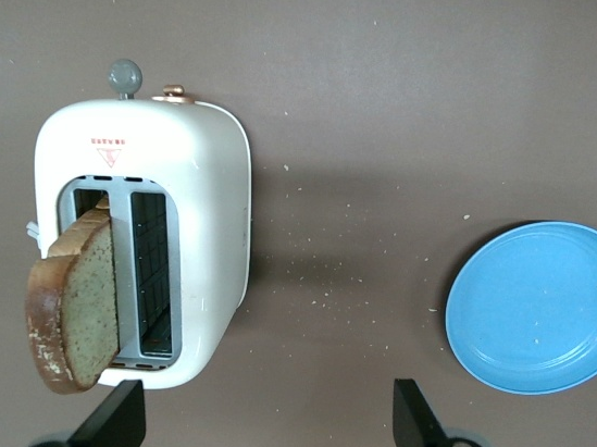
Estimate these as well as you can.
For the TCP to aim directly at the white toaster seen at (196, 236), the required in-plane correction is 6 cm left and 4 cm up.
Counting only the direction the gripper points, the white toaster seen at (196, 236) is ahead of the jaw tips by 14 cm.
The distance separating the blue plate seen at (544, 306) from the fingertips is 40 cm.
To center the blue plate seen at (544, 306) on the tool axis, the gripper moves 28 cm right and 5 cm down.
